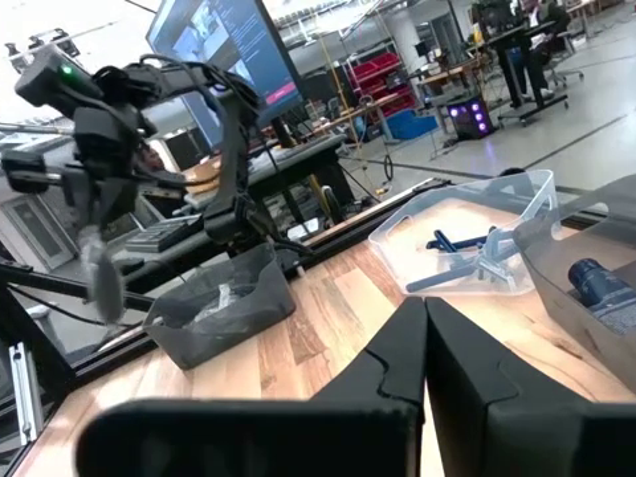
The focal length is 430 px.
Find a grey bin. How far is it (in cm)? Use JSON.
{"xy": [255, 305], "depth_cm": 59.3}
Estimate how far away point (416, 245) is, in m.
0.64
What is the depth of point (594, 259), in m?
0.40
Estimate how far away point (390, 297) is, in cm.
54.1
